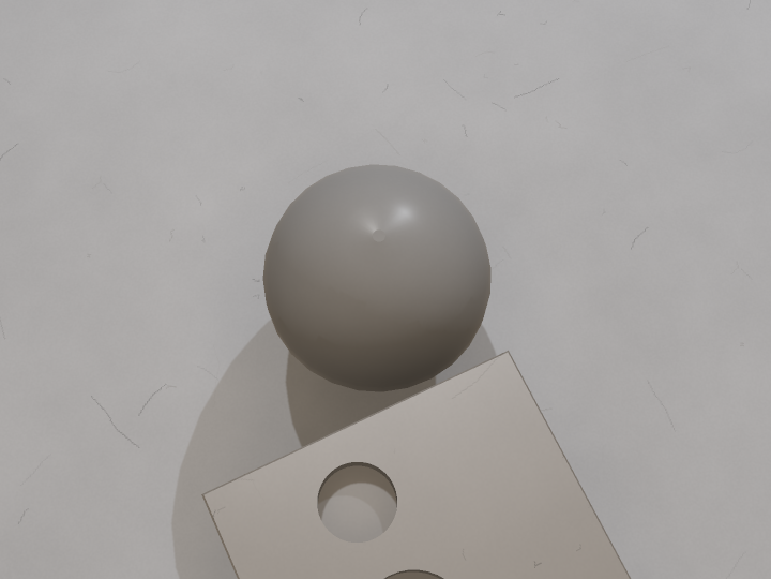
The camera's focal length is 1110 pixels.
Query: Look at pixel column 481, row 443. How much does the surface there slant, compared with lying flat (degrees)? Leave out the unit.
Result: 0
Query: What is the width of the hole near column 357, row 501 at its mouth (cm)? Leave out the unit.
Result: 2
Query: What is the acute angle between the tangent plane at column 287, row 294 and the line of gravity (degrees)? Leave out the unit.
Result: 34
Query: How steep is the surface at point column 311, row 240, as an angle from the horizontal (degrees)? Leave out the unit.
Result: 36
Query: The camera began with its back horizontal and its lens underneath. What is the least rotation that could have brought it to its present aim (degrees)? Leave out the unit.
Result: 19
